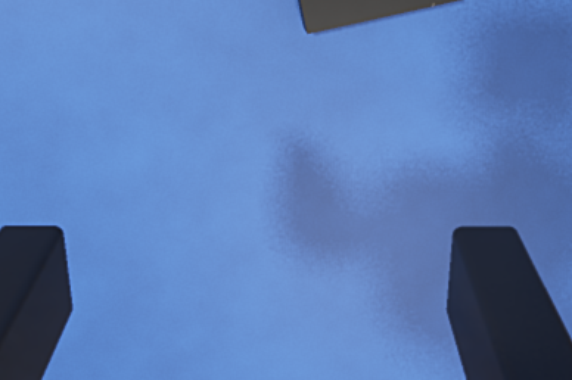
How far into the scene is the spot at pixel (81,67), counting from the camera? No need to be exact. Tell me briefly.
The distance between the lens and the spot at pixel (81,67) is 0.31 m.
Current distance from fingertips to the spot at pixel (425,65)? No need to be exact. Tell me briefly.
The spot at pixel (425,65) is located 0.21 m from the end effector's fingertips.
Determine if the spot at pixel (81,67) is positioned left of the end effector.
yep
